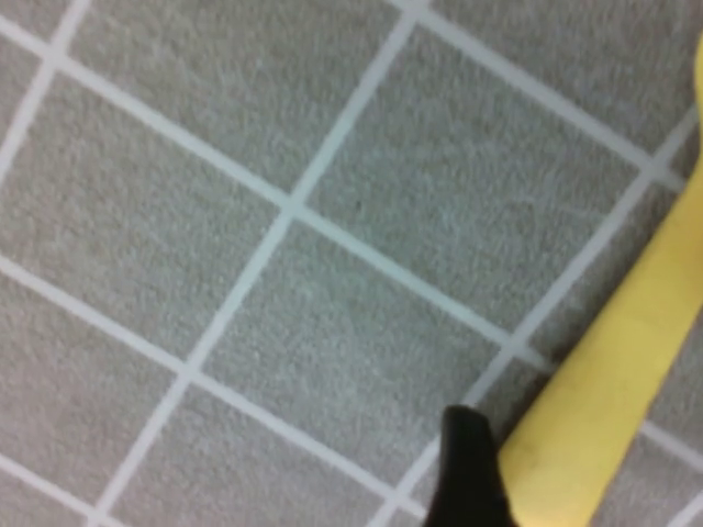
* **camera range to the yellow knife at column 610, row 374 (cm):** 12
* **the surface at column 162, row 97 camera distance (cm):** 12
* **measured depth of the surface at column 679, row 271 (cm):** 11
